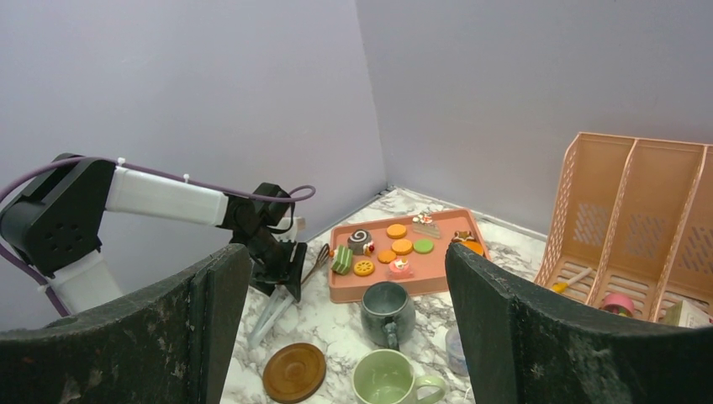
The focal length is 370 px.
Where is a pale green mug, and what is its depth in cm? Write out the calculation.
Position in the image: (384, 382)
Opposite edges: (352, 376), (438, 376)
Apparent size = 438 - 352 = 86 px
Actual size ~ 11.9 cm
Distance from the camera = focal length * actual size / apparent size = 370 * 11.9 / 86 = 51.2 cm
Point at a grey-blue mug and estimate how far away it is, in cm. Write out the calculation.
Position in the image: (387, 303)
Opposite edges: (361, 316), (414, 316)
Apparent size = 414 - 361 = 53 px
Actual size ~ 9.1 cm
Distance from the camera = focal length * actual size / apparent size = 370 * 9.1 / 53 = 63.5 cm
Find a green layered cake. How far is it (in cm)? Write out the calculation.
Position in the image: (342, 254)
Opposite edges: (339, 274), (345, 248)
Apparent size = sqrt((345 - 339)**2 + (274 - 248)**2) = 27 px
Actual size ~ 6.1 cm
Distance from the camera = focal length * actual size / apparent size = 370 * 6.1 / 27 = 83.6 cm
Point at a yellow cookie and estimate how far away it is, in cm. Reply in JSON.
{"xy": [365, 267], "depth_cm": 78.7}
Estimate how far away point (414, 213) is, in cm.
98.6
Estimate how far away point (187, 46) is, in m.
0.697
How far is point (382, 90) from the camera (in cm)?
99.4
